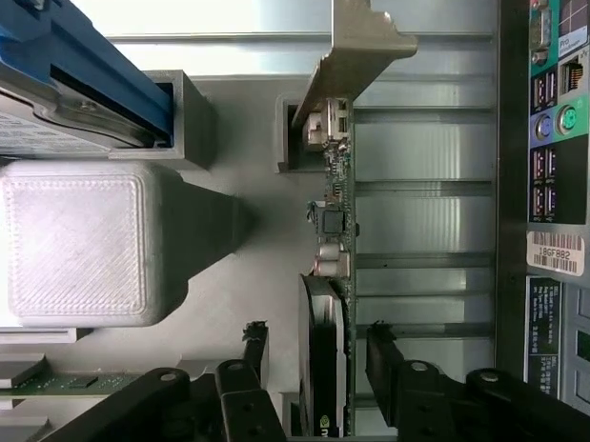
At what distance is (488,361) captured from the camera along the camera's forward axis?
0.677ft

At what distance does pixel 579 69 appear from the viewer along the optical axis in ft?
0.504

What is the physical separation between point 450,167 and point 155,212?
7.10 inches

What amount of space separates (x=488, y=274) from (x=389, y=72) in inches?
4.86

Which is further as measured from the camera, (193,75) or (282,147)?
(193,75)

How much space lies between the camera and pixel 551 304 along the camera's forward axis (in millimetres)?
188

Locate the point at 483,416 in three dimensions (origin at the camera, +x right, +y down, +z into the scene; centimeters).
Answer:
(4.7, 4.8, 9.1)

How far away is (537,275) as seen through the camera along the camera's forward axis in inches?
7.31

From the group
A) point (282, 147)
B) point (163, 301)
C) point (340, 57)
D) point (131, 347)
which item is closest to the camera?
point (163, 301)

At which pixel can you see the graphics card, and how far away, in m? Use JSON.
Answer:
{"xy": [328, 233], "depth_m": 0.132}

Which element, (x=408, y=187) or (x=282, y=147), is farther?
(x=408, y=187)

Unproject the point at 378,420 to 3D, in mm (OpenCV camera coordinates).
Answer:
(48, 114, 210)

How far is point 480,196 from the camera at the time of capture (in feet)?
0.671

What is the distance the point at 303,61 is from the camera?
0.668 feet

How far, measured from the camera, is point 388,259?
207 millimetres

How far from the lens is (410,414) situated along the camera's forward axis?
8.2 centimetres

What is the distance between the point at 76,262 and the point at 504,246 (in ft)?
0.629

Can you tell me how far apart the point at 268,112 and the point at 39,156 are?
0.391ft
